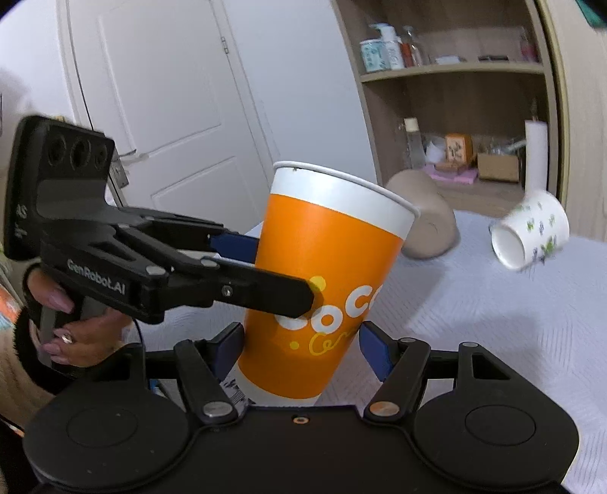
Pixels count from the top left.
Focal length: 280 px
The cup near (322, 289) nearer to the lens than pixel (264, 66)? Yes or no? Yes.
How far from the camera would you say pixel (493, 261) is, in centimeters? 26.0 cm or so.
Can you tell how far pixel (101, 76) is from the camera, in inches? About 29.7 in.
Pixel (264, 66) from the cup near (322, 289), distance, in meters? They're about 1.448 m apart.
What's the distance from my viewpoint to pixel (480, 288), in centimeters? Somewhere near 23.6 cm.
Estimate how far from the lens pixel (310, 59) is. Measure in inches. 38.9 in, roughly.
